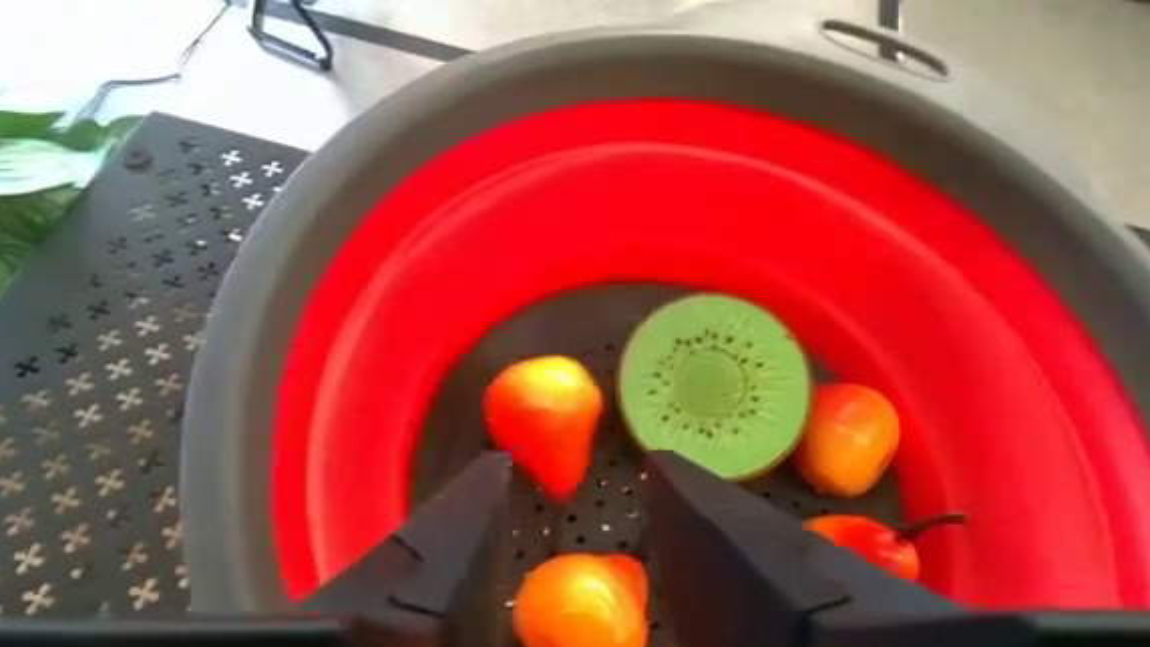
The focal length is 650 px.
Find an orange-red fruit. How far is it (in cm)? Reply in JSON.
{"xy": [845, 453], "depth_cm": 16.2}
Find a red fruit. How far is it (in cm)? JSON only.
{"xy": [541, 402], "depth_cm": 15.5}
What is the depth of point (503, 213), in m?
0.17
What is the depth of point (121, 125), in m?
0.24
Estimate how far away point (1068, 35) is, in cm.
218.2
